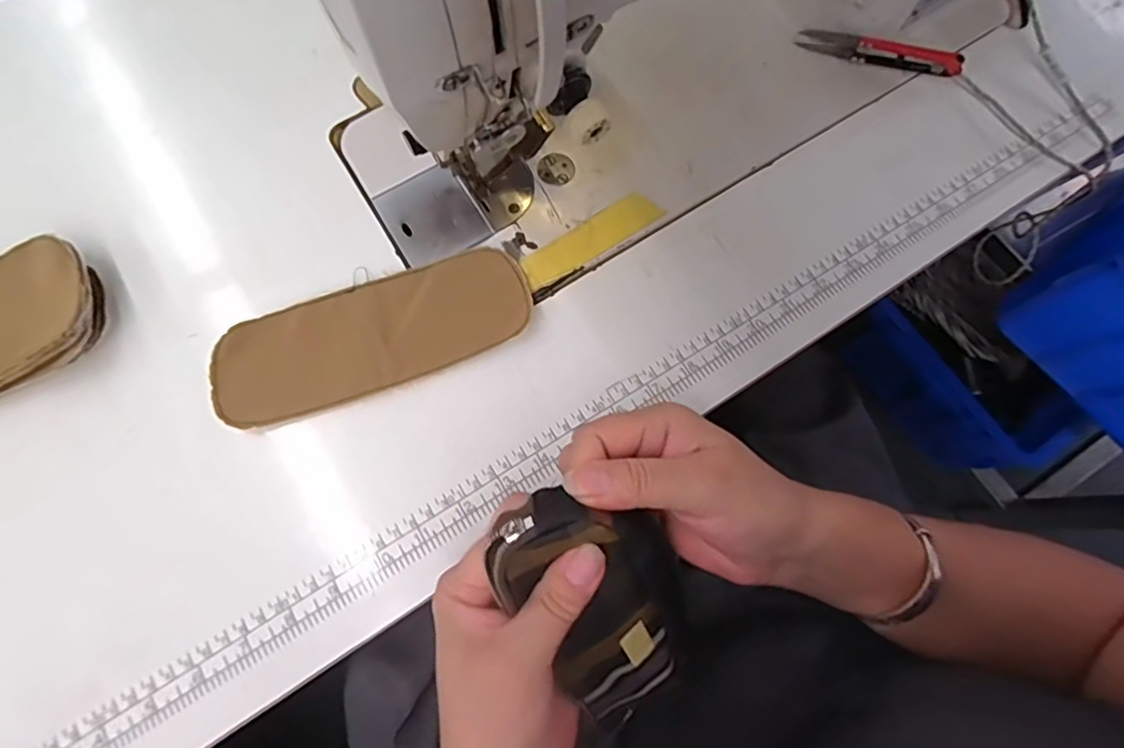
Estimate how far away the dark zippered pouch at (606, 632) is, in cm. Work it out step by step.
Edges: (530, 495), (665, 681)
Actual size ≈ 10.7 cm
Apparent size = √((665 − 530)² + (681 − 495)²) = 230 px
Focal length ≈ 610 px
Distance from the camera = focal length × actual size / apparent size = 610 × 10.7 / 230 = 28.4 cm
